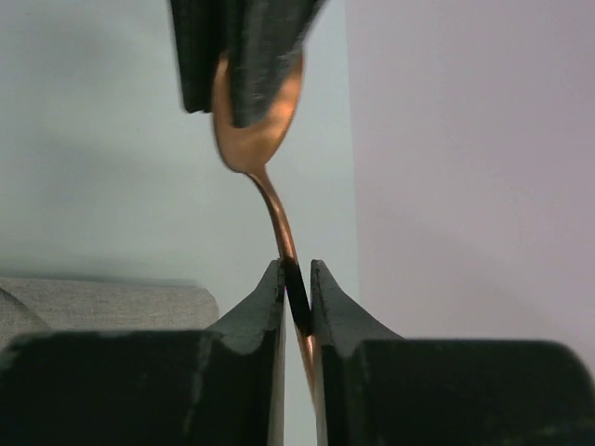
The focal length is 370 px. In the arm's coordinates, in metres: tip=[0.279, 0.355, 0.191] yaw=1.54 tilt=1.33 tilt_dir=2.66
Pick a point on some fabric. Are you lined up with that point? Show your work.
Fabric: at (33, 304)
Going straight down, the gripper lands at: (69, 274)
Gap right in the picture ~ -0.029 m
Gap up in the picture ~ -0.017 m
Picture right, in the arm's axes = (cos(yaw), sin(yaw)) = (cos(1.54), sin(1.54)) = (0.031, 1.000)
Picture up, in the arm's axes = (-sin(yaw), cos(yaw)) = (-1.000, 0.031)
Move = gap right * picture right + gap up * picture up = -0.029 * (0.031, 1.000) + (-0.017) * (-1.000, 0.031) = (0.016, -0.030) m
Goal = tip + move = (0.279, 0.355) + (0.016, -0.030) = (0.295, 0.325) m
Length of the move = sqrt(0.016**2 + (-0.030)**2) = 0.034 m
Lined up (within 0.02 m)? 0.034 >= 0.02, so no
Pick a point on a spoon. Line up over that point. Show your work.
Spoon: at (246, 148)
Going straight down, the gripper lands at: (69, 274)
Gap right in the picture ~ -0.048 m, after correcting for the viewing angle (in raw pixels, the point is right of the landing spot)
Gap up in the picture ~ 0.033 m
Picture right, in the arm's axes = (cos(yaw), sin(yaw)) = (cos(1.54), sin(1.54)) = (0.031, 1.000)
Picture up, in the arm's axes = (-sin(yaw), cos(yaw)) = (-1.000, 0.031)
Move = gap right * picture right + gap up * picture up = -0.048 * (0.031, 1.000) + 0.033 * (-1.000, 0.031) = (-0.034, -0.047) m
Goal = tip + move = (0.279, 0.355) + (-0.034, -0.047) = (0.245, 0.308) m
Length of the move = sqrt((-0.034)**2 + (-0.047)**2) = 0.058 m
Lined up before the move (within 0.02 m)? 0.058 >= 0.02, so no
